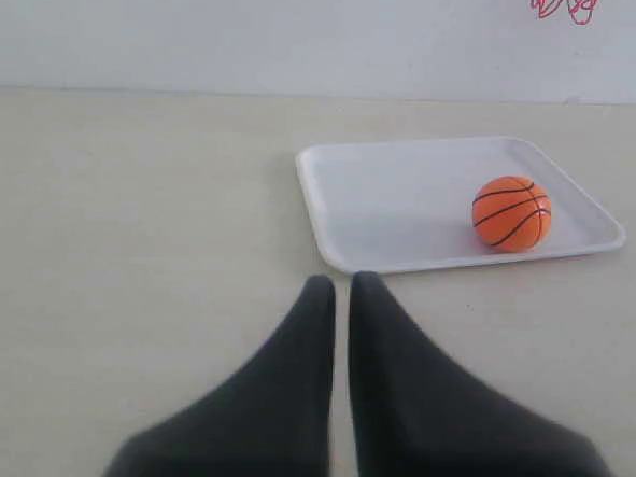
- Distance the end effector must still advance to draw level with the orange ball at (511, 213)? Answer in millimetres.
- 274 mm
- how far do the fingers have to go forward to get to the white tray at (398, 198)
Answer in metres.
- 0.354 m
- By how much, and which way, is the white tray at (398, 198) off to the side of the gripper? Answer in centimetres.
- Right: 5.0 cm
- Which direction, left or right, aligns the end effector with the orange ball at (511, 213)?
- Right
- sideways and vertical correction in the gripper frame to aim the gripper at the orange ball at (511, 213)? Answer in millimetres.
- Right: 128 mm, down: 84 mm
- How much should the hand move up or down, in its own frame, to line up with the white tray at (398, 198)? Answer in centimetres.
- Down: 10.2 cm
